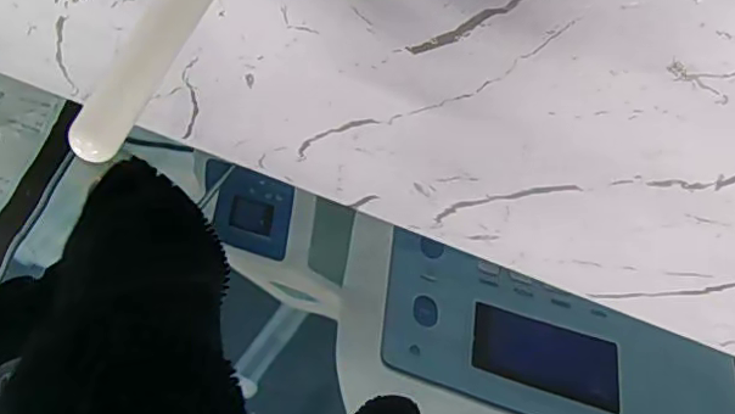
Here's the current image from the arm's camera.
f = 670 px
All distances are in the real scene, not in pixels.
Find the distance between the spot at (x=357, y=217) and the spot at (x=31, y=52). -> The distance is about 29.2 cm.
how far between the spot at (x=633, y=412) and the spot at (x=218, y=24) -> I'd say 41.2 cm.
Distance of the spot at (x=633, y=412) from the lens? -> Around 49.9 cm.
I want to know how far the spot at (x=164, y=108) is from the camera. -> Looks like 45.1 cm.
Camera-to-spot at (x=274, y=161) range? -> It's roughly 43.1 cm from the lens.
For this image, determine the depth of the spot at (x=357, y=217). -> Somewhere near 65.7 cm.
